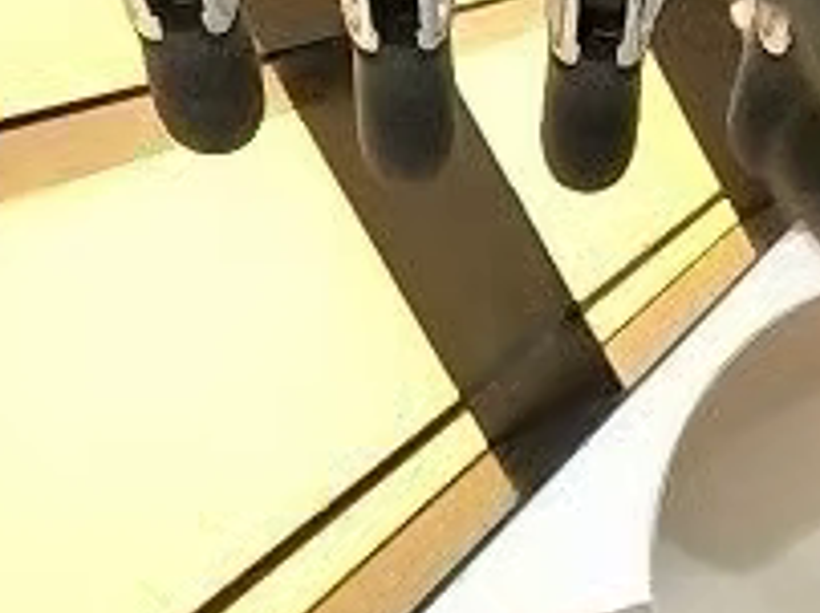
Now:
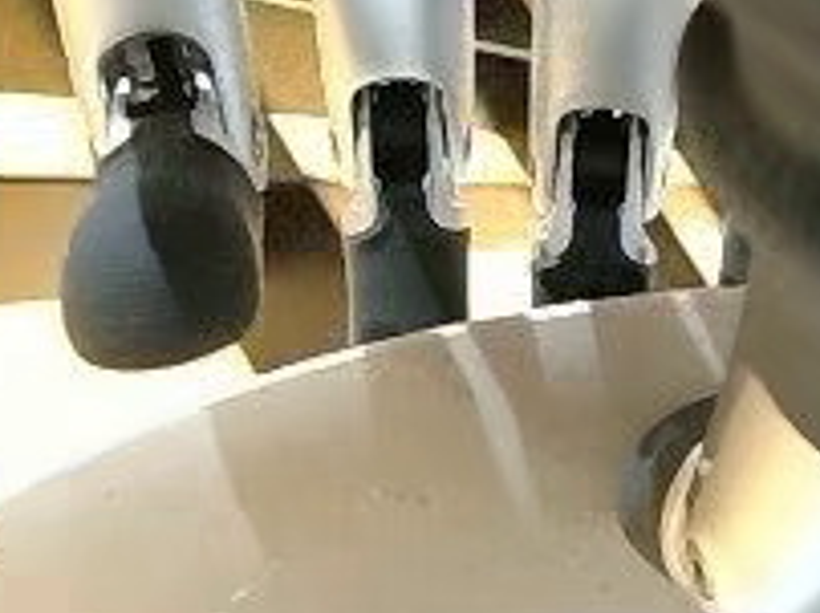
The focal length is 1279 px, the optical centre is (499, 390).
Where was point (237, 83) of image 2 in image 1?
moved
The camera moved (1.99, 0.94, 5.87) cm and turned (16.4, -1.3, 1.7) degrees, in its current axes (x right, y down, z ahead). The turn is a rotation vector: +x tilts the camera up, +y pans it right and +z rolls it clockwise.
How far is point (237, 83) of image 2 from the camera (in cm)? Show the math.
Same point in image 1: it moved, so can't triangulate
Estimated depth ≈ 13.3 cm
